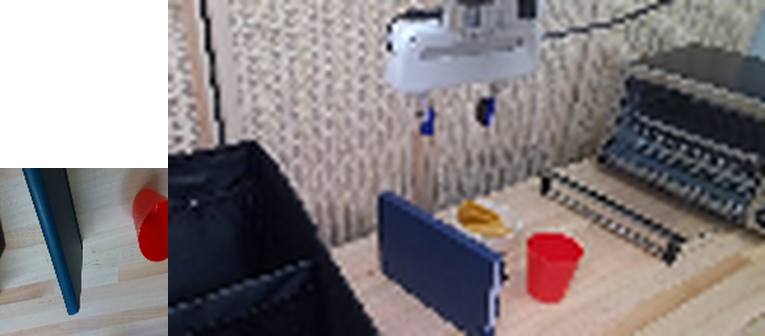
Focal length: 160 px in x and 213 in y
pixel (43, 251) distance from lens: 36.3 cm
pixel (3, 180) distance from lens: 31.2 cm
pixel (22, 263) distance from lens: 37.3 cm
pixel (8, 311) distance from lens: 42.1 cm
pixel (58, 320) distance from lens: 43.1 cm
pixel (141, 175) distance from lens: 30.7 cm
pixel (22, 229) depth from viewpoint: 34.5 cm
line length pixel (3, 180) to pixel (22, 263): 13.7 cm
